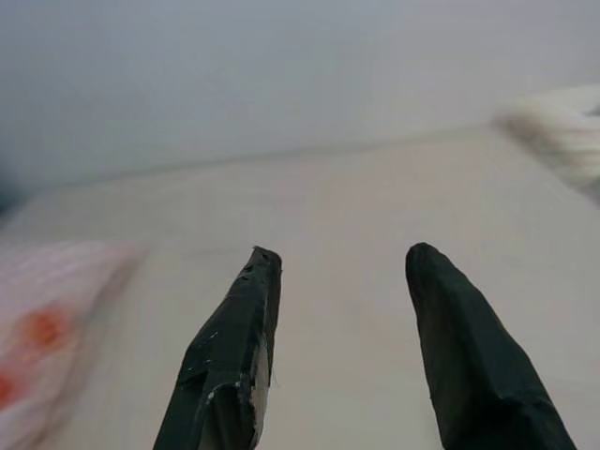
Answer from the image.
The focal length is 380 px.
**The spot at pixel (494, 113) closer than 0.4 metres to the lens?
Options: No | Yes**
No

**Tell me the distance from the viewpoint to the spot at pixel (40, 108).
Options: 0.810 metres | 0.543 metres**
0.810 metres

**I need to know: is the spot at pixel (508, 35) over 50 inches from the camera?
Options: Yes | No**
No

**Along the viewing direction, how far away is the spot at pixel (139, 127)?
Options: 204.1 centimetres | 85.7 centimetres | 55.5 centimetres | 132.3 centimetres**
85.7 centimetres

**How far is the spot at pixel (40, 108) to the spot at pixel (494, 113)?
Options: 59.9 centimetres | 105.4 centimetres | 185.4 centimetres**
105.4 centimetres

